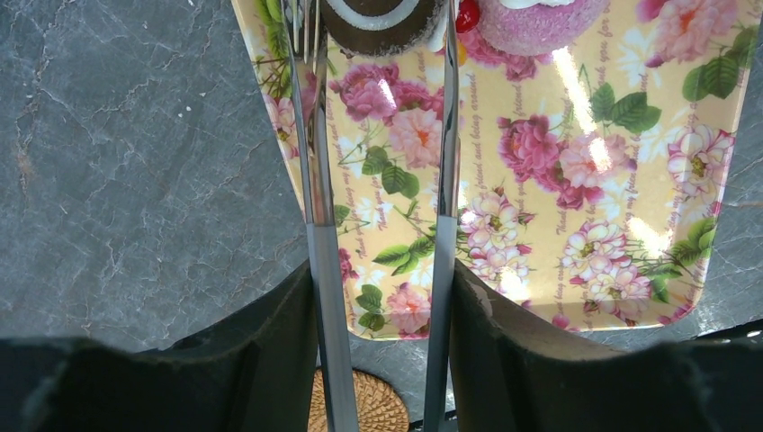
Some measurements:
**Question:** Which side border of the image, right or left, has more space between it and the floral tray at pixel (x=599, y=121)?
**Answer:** left

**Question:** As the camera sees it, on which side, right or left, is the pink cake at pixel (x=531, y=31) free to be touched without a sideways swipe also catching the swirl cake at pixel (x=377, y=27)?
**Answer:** right

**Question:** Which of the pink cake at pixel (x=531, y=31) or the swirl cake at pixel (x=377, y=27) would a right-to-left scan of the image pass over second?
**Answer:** the swirl cake

